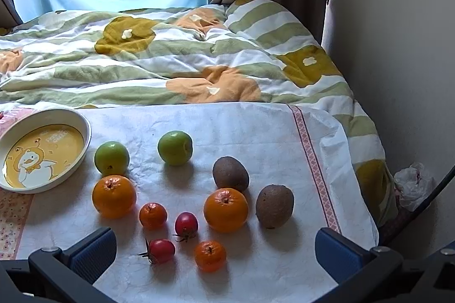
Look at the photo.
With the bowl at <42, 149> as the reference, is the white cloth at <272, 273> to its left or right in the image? Right
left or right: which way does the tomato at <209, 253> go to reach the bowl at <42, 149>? Left
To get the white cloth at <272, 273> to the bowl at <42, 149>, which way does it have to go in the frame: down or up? Up
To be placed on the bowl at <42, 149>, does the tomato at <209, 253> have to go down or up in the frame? Up
